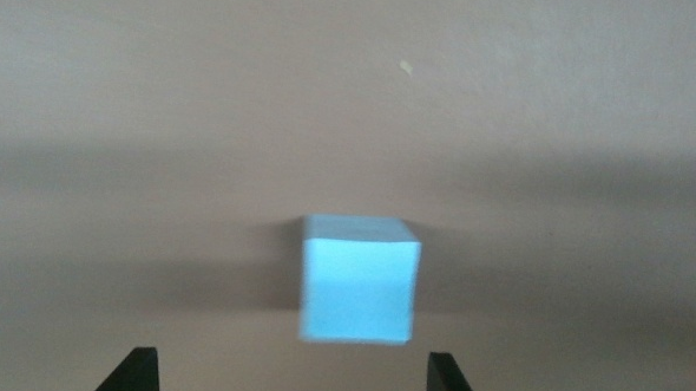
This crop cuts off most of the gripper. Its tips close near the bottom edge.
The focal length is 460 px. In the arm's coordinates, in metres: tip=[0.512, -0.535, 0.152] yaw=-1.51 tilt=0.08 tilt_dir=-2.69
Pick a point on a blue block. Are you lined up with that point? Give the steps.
Blue block: at (359, 293)
Going straight down, the gripper lands at: (299, 261)
Offset right in the picture ≈ 0.033 m
Offset up in the picture ≈ -0.002 m
Picture right, in the arm's axes = (cos(yaw), sin(yaw)) = (cos(-1.51), sin(-1.51)) = (0.061, -0.998)
Picture up, in the arm's axes = (-sin(yaw), cos(yaw)) = (0.998, 0.061)
Move = offset right * picture right + offset up * picture up = 0.033 * (0.061, -0.998) + (-0.002) * (0.998, 0.061) = (0.000, -0.033) m
New position = tip + move = (0.512, -0.535) + (0.000, -0.033) = (0.512, -0.568) m
Length of the move = sqrt(0.000^2 + (-0.033)^2) = 0.033 m
Lined up (within 0.02 m)? 0.033 >= 0.02, so no
